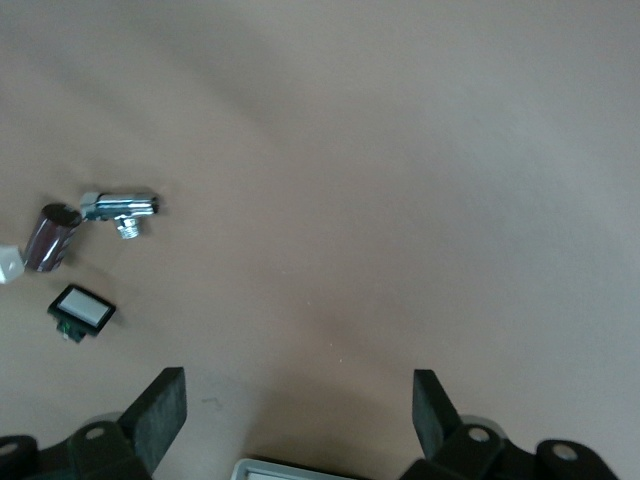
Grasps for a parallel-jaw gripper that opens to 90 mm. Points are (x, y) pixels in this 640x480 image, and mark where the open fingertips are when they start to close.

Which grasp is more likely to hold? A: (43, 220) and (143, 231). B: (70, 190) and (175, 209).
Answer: B

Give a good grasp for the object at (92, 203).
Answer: [[119, 181], [132, 242]]

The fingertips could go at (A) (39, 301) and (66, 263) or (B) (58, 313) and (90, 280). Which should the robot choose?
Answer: B

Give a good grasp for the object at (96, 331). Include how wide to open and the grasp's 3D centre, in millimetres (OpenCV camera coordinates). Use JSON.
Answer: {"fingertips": [[52, 285], [120, 322]], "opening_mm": 72, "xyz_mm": [-235, 60, 383]}

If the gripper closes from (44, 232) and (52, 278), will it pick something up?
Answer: No

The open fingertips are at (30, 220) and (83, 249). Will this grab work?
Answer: Yes

